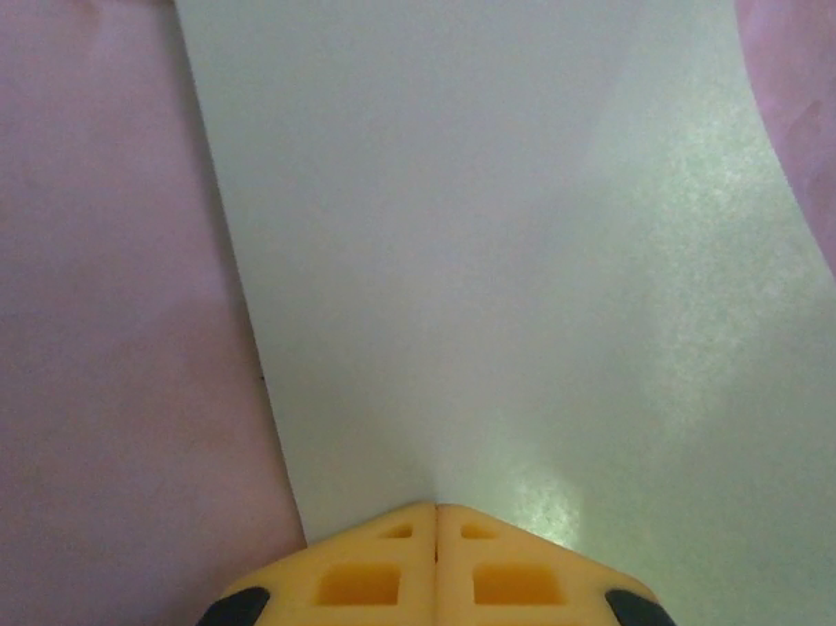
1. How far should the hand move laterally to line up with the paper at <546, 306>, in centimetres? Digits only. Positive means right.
1.9
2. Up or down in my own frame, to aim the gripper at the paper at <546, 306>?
up
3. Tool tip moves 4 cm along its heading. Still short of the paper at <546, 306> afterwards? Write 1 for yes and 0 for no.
0
